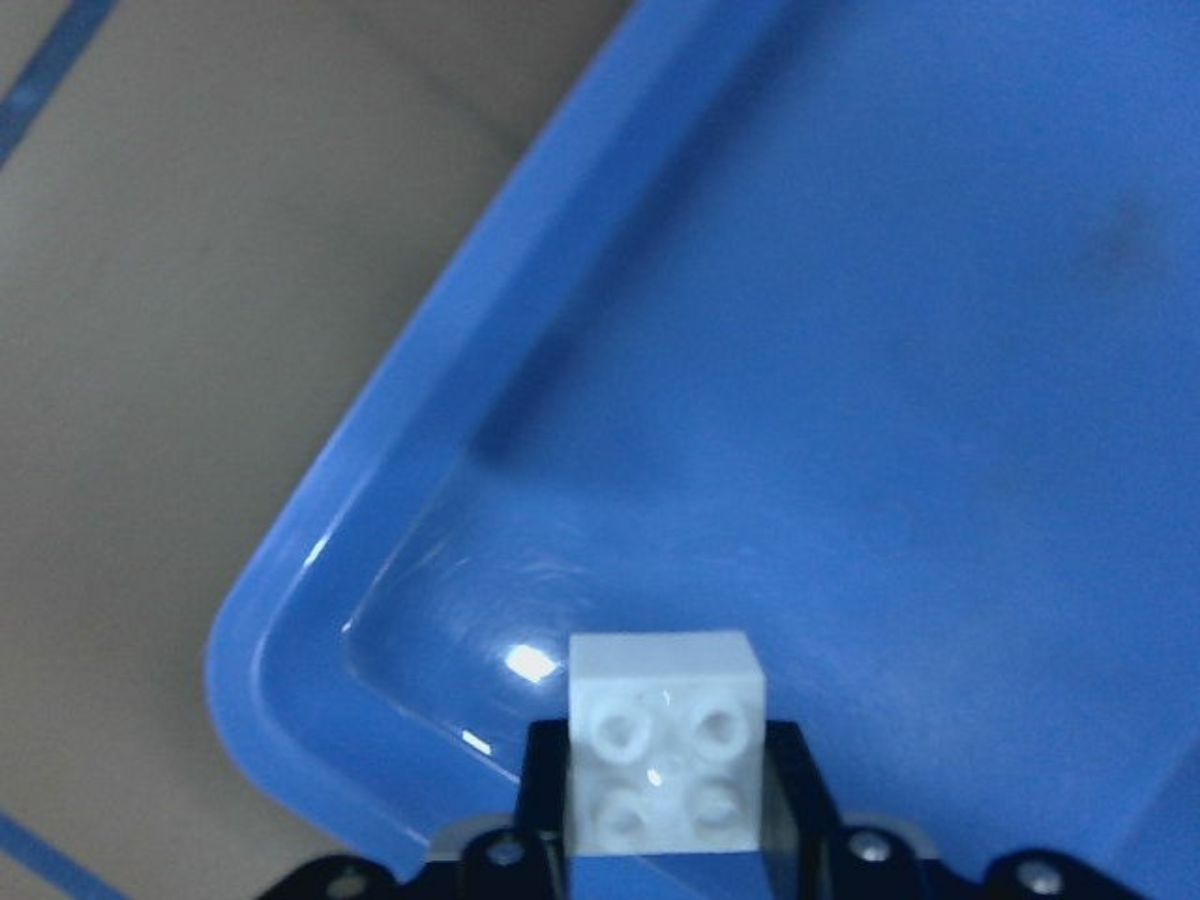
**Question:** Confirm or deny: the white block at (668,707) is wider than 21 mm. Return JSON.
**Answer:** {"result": true}

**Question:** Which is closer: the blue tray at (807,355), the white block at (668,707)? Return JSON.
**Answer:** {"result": "white block"}

